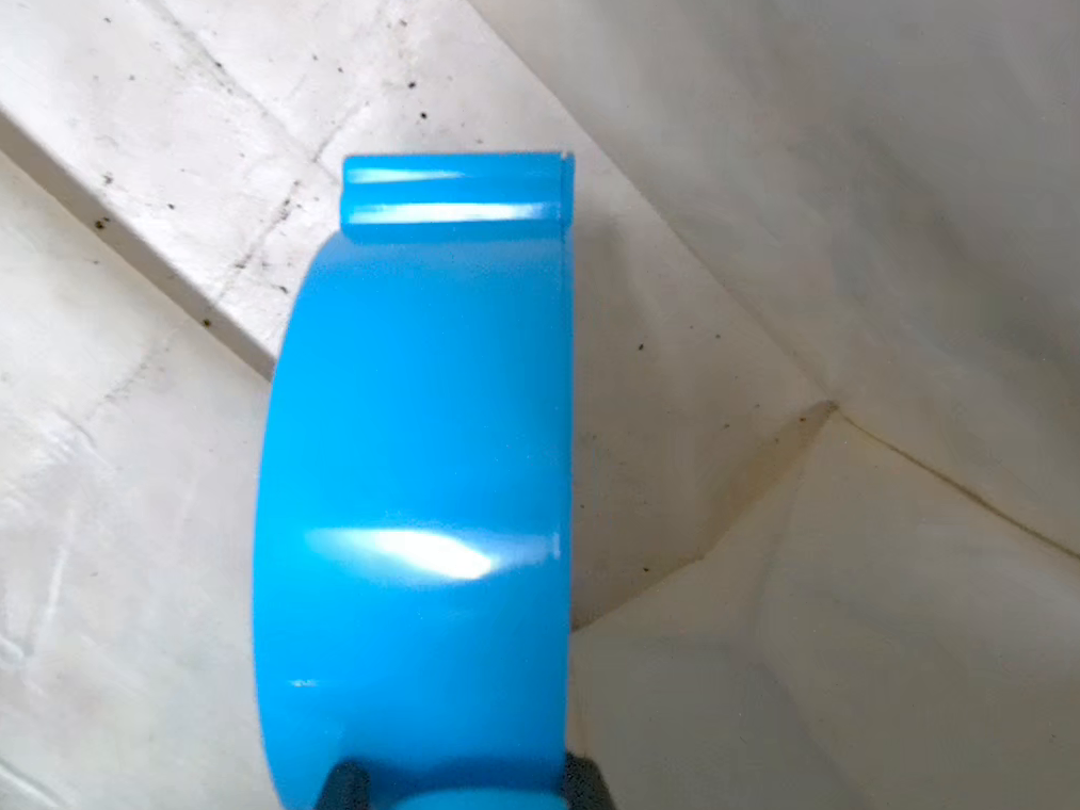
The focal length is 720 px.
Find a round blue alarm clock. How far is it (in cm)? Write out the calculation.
Position in the image: (418, 492)
Opposite edges: (251, 605), (569, 608)
Apparent size = √((569 − 251)² + (608 − 605)²) = 318 px
True size ≈ 3.7 cm
Distance from the camera = focal length × true size ÷ apparent size = 720 × 3.7 ÷ 318 = 8.4 cm
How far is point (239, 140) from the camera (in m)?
0.129
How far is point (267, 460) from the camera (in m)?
0.088
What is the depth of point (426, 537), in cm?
8.3
